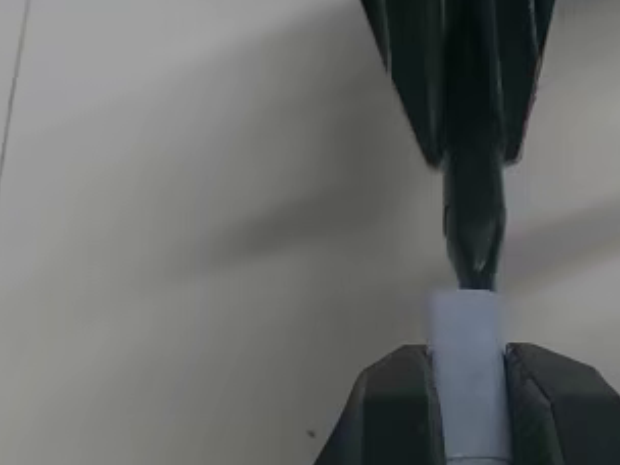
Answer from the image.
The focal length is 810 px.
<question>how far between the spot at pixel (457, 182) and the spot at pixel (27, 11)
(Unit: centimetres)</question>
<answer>29.2 cm</answer>
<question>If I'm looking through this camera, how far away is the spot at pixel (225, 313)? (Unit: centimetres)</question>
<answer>21.4 cm</answer>
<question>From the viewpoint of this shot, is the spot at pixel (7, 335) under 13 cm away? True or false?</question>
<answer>false</answer>
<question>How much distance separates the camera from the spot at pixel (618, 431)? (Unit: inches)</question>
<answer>2.8 in</answer>
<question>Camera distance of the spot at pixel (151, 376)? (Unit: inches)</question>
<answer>8.4 in</answer>
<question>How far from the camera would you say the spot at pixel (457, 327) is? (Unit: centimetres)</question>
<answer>9.6 cm</answer>
